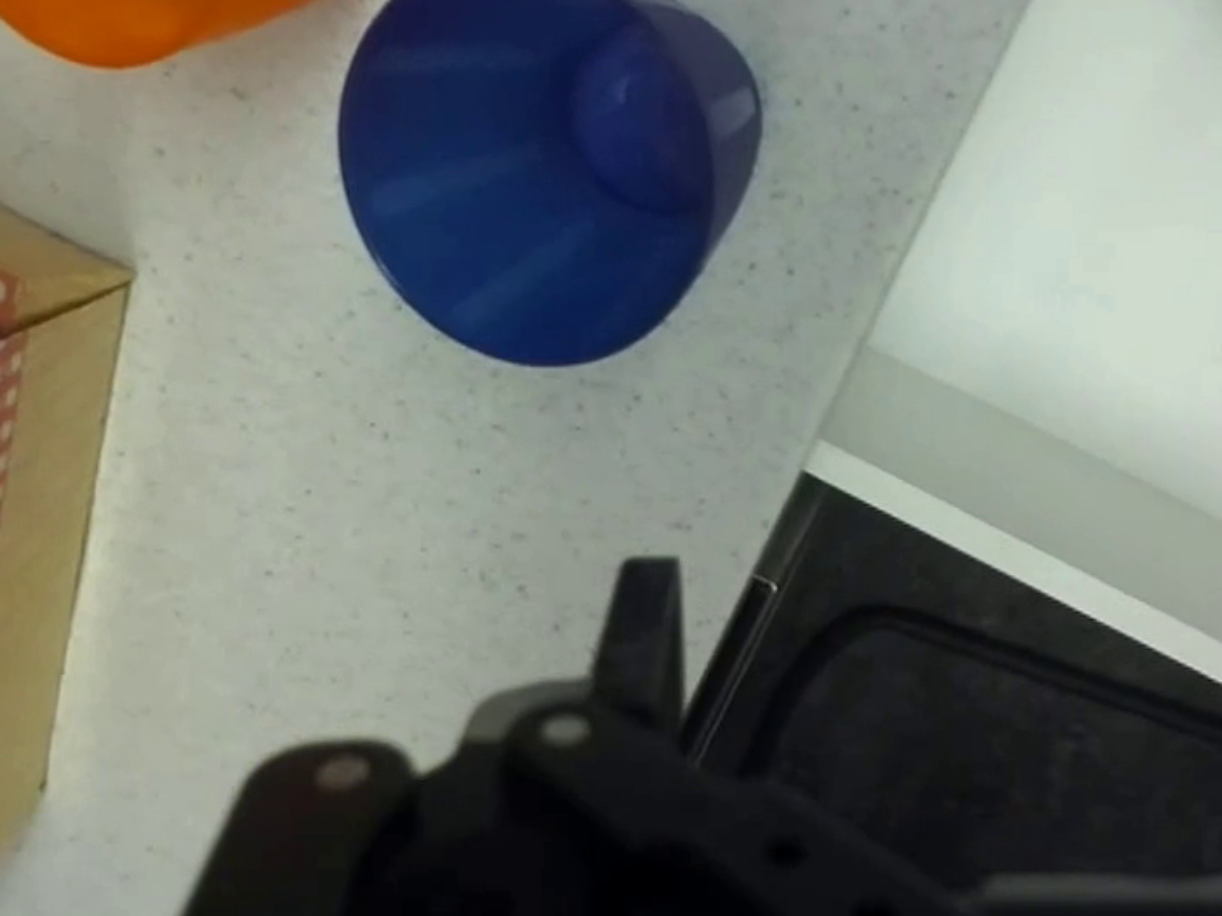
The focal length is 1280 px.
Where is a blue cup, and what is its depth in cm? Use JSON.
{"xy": [550, 110], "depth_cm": 30.7}
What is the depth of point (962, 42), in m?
0.28
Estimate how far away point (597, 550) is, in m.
0.36
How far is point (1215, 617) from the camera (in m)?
0.39
